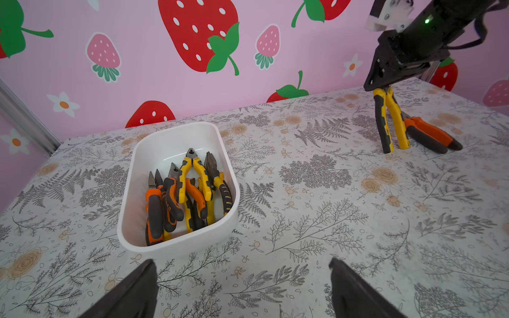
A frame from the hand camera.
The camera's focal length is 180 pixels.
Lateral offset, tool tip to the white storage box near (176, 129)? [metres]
left 0.149 metres

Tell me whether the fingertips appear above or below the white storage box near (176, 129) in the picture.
below

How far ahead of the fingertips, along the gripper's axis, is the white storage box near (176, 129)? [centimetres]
29.9 centimetres

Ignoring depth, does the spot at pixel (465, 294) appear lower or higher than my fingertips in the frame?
lower

